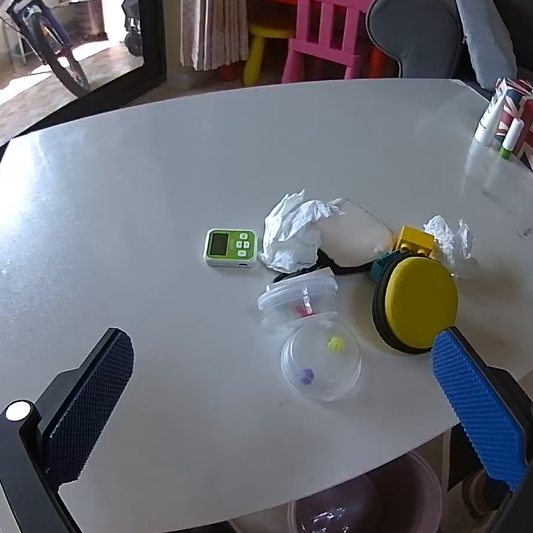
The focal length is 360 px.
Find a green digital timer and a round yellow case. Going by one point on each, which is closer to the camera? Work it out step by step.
Green digital timer: pixel (231, 248), depth ≈ 32.0 cm
Round yellow case: pixel (417, 302), depth ≈ 25.3 cm
Compare the depths: 25.3 < 32.0
Closer: round yellow case
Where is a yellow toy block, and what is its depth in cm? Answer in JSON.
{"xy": [415, 241], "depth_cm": 30.8}
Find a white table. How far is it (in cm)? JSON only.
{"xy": [162, 165], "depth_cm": 40.7}
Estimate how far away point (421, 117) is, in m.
0.533
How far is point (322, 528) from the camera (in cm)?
46.3
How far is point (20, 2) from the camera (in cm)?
93.0
